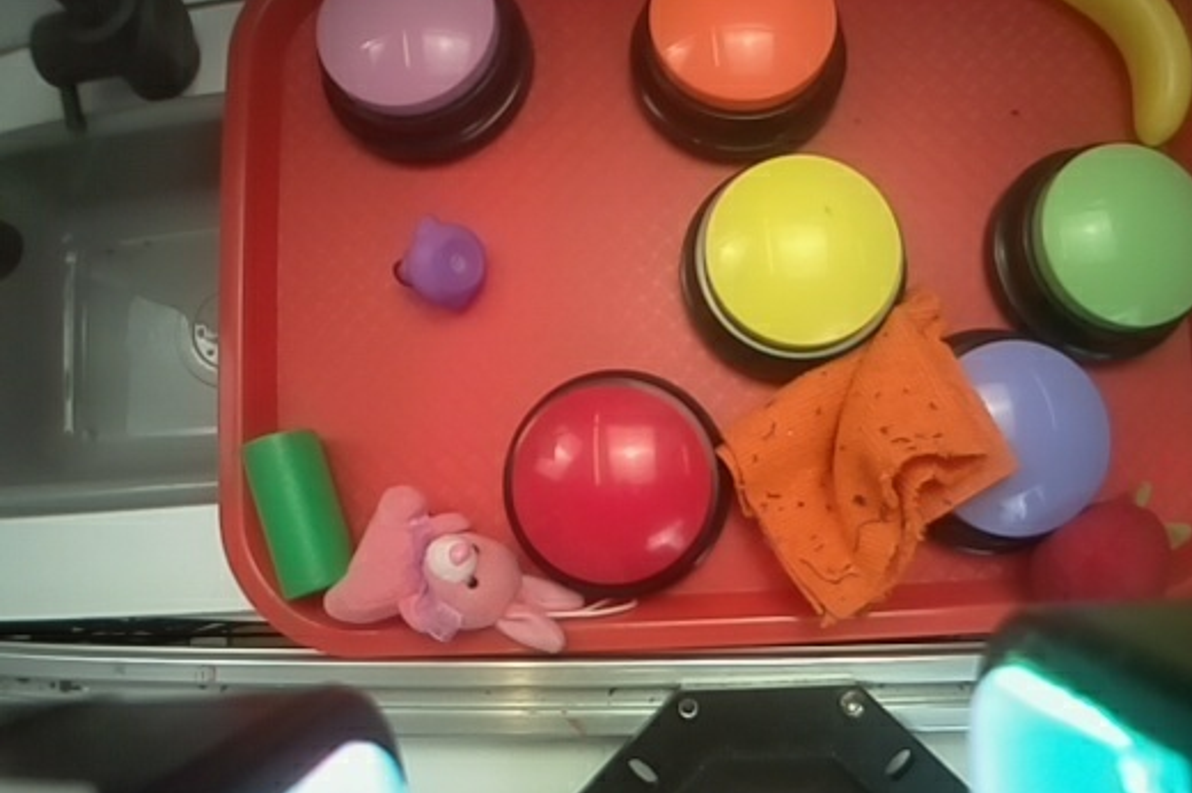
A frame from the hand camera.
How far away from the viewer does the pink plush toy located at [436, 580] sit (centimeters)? Roughly 26.6 centimeters.
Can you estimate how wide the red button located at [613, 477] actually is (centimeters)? Roughly 7.8 centimeters.
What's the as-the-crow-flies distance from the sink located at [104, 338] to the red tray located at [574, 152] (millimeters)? Roughly 216 millimeters.
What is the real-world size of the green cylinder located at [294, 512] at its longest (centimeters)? Roughly 6.1 centimeters.
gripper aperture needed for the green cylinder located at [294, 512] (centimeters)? Roughly 2.9 centimeters.
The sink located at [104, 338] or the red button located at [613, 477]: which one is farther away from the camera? The sink.
